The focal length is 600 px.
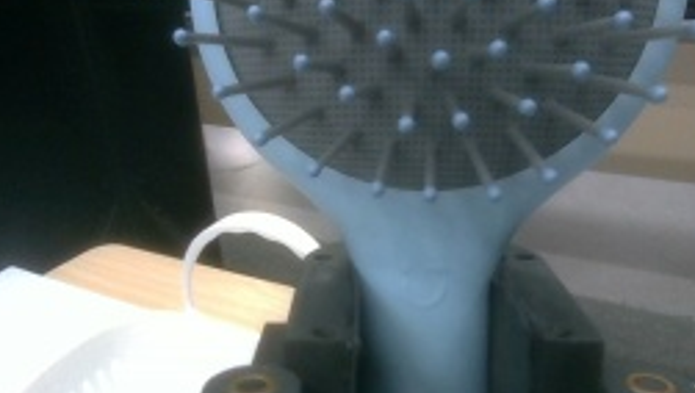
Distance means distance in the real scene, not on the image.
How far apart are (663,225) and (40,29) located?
6.280ft

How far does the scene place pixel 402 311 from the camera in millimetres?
87

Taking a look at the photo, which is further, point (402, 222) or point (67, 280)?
point (67, 280)

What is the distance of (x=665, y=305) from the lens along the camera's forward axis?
5.216ft

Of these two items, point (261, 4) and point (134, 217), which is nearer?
point (261, 4)

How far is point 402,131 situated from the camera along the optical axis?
0.081m

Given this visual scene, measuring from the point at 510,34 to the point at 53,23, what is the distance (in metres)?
1.414

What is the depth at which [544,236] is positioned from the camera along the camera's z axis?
78.99 inches

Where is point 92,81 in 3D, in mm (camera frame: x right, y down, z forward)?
(-573, -256, 1397)

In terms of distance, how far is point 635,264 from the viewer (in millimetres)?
1801

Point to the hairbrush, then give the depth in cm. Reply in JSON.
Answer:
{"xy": [430, 167], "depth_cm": 8.0}

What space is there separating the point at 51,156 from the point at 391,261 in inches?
55.55

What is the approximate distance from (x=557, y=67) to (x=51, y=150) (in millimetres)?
1427

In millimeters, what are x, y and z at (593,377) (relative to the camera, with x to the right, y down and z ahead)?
(30, 22, 71)

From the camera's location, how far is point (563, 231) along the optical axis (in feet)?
6.681

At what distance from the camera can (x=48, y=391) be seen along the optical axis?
24.8cm

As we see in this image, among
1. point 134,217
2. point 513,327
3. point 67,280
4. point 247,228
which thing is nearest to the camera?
point 513,327

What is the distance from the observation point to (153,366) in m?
0.284
